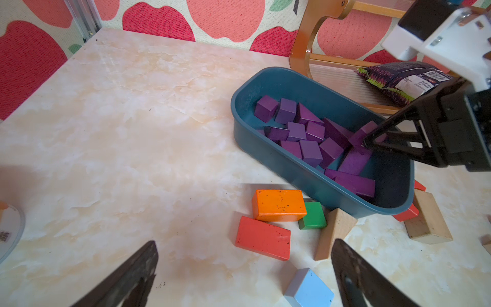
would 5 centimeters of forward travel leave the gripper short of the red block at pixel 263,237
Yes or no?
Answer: yes
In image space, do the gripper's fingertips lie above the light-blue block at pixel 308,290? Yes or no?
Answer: yes
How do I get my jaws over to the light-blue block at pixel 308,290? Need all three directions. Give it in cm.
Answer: right: 6.1, down: 9.4, forward: 2.5
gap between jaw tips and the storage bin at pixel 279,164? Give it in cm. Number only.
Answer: 14.3
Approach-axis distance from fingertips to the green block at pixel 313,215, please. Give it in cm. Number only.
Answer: 9.5
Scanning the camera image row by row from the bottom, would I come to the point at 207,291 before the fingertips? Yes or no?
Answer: yes
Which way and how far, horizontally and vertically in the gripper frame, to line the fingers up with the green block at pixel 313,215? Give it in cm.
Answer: right: 8.9, down: 7.7
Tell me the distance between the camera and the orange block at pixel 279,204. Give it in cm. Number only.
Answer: 20.3
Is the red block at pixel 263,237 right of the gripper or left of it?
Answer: right
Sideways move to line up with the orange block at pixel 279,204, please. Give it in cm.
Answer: right: 4.3
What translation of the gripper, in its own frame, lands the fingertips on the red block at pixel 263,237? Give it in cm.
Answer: right: 2.3, down: 8.0, forward: 6.7
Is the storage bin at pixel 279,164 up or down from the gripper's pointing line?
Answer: down
